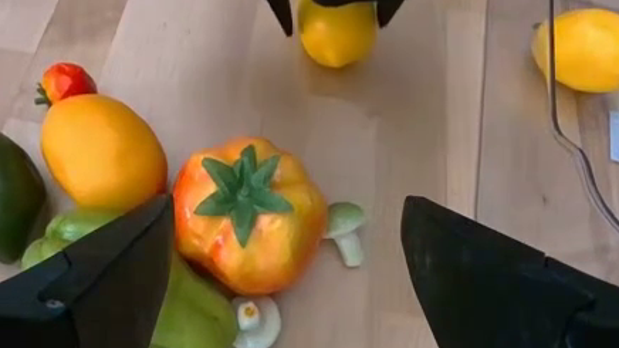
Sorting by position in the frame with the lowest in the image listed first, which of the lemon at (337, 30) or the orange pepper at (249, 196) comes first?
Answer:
the orange pepper
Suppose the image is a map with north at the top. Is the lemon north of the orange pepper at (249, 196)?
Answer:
yes
